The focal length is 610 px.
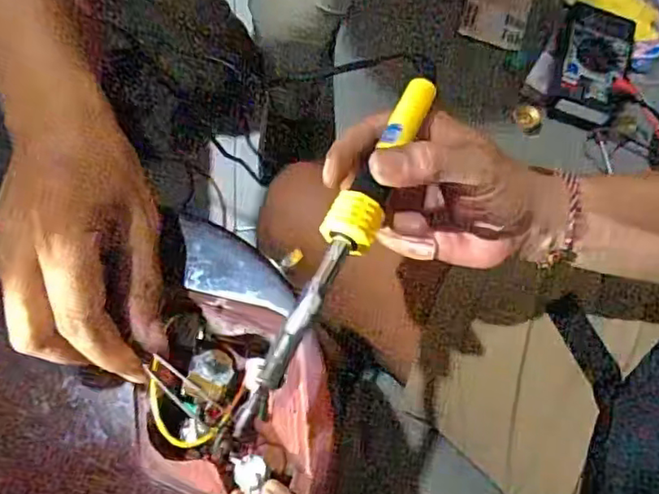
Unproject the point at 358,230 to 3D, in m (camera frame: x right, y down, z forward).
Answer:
(0.014, -0.008, 0.289)

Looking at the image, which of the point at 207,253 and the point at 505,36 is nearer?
the point at 207,253

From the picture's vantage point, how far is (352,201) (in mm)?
292

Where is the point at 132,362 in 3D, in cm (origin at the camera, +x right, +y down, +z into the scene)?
(-9.6, 5.6, 29.7)

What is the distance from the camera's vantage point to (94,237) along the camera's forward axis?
0.286m

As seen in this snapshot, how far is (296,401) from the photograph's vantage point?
319 millimetres

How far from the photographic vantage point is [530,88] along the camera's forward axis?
23.99 inches

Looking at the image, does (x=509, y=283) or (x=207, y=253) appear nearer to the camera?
(x=207, y=253)

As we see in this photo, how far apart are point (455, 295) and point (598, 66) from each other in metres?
0.317

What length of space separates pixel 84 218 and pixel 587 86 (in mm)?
503

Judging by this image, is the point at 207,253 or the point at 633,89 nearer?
the point at 207,253

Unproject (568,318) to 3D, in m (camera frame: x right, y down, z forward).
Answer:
(0.177, 0.053, 0.448)

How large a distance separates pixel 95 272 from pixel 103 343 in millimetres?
33

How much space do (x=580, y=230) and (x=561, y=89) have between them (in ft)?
0.960

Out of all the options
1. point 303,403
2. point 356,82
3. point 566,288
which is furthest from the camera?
point 356,82

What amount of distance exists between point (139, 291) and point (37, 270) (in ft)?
0.156

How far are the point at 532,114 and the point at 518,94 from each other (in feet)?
0.082

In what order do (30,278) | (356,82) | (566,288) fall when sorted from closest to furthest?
(30,278)
(566,288)
(356,82)

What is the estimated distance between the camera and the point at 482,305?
1.497ft

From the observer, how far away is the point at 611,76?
1.973 ft

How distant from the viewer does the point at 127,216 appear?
12.10 inches

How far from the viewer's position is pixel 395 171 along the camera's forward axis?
0.297 metres

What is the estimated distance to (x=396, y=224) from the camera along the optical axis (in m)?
0.322
